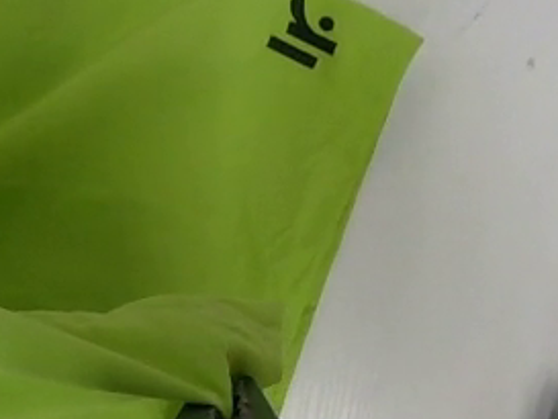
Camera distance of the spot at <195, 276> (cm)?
Looks like 35.2 cm.
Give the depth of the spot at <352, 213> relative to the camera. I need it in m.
Its depth is about 0.378 m.
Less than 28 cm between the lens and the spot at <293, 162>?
no
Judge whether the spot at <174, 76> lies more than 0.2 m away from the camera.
yes
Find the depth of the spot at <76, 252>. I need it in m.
I'd estimate 0.353 m.
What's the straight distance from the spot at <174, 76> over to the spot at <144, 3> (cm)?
About 4.0 cm apart.
